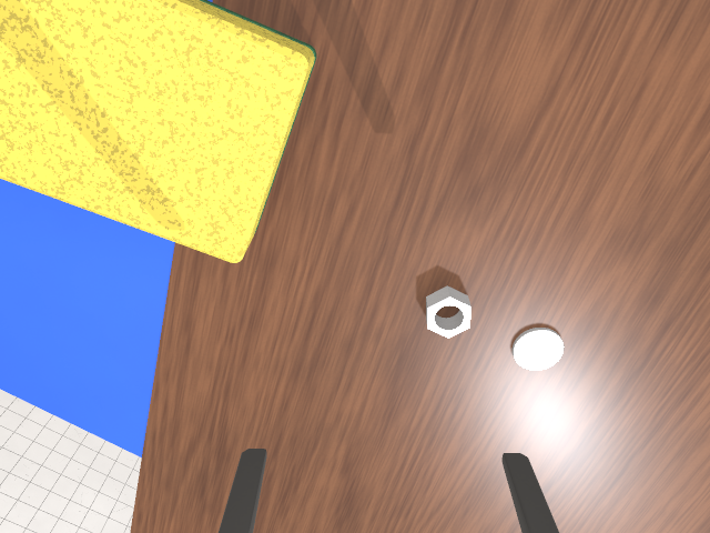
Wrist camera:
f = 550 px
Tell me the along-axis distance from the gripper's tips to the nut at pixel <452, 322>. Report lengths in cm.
6.6 cm

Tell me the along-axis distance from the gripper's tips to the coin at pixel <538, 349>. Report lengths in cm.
6.6 cm

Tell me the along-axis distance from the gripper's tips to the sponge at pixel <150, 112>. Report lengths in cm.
4.6 cm

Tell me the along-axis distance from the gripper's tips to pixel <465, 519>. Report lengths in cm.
6.9 cm

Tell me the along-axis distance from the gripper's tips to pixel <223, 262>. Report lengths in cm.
7.3 cm

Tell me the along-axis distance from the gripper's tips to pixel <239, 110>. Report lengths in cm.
4.5 cm

